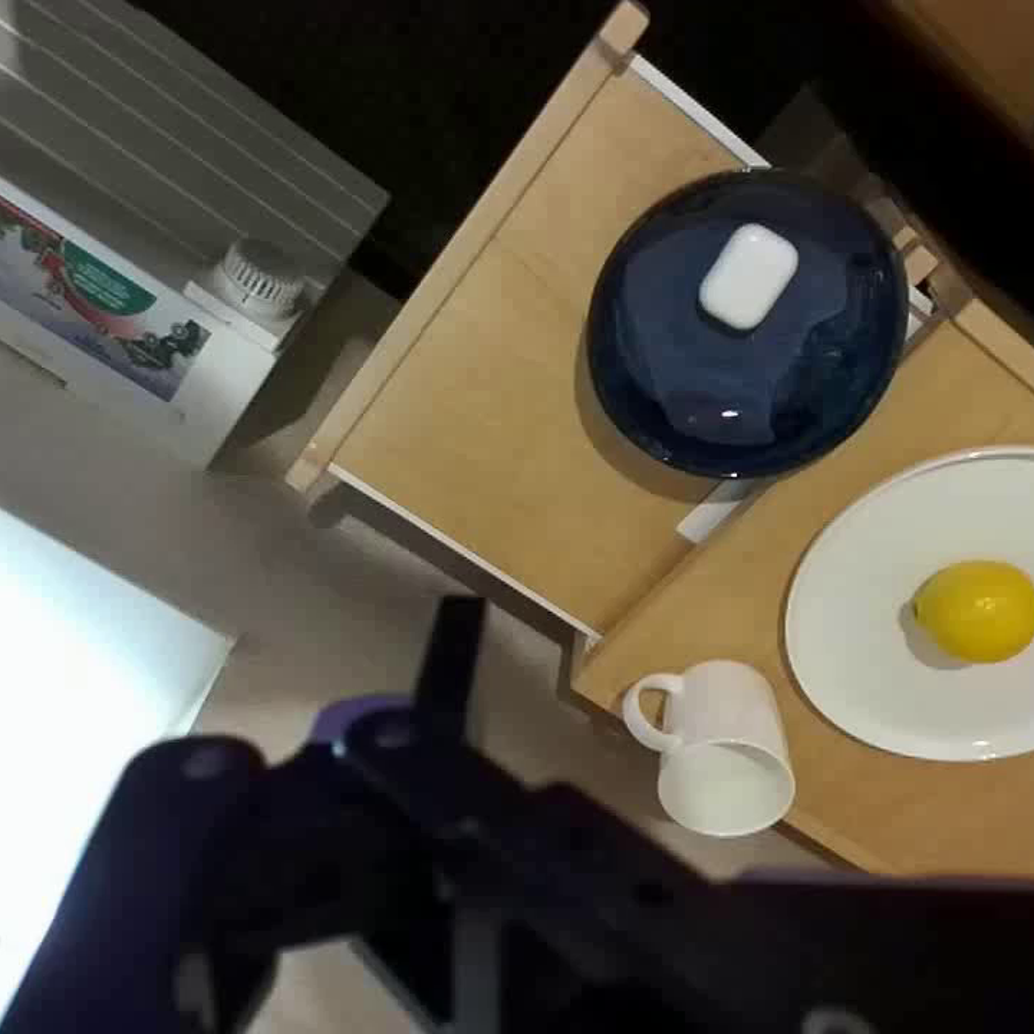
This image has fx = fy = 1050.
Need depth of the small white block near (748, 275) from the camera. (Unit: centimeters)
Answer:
Somewhere near 63.7 centimeters.
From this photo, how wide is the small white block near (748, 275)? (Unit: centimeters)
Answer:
The small white block near (748, 275): about 4.5 centimeters.
